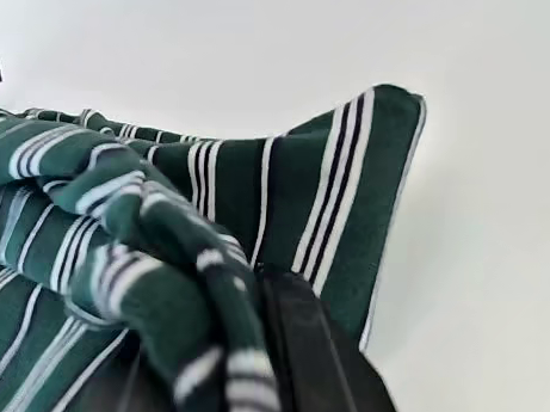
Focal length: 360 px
Input: Estimate the camera's range to pixel (x=291, y=318).
a. 6.5 centimeters
b. 29.9 centimeters
c. 64.1 centimeters
d. 13.9 centimeters
Output: a
Input: How far do you reckon pixel (x=357, y=377) is from pixel (x=365, y=270)?
a. 4.2 centimeters
b. 9.3 centimeters
Output: a
Input: Which one is more in the foreground, pixel (x=357, y=377) or pixel (x=310, y=171)?
a. pixel (x=310, y=171)
b. pixel (x=357, y=377)
Output: b
Input: If I'm looking through this camera, how far away is pixel (x=365, y=270)?
a. 9.9 centimeters
b. 20.1 centimeters
Output: a
Input: Could you estimate how far pixel (x=211, y=188) is from the camera?
a. 6.4 centimeters
b. 11.6 centimeters
c. 3.5 centimeters
Output: b
Input: From the viewpoint of this shot, is pixel (x=407, y=154) under 24 centimeters away?
a. No
b. Yes
Output: b
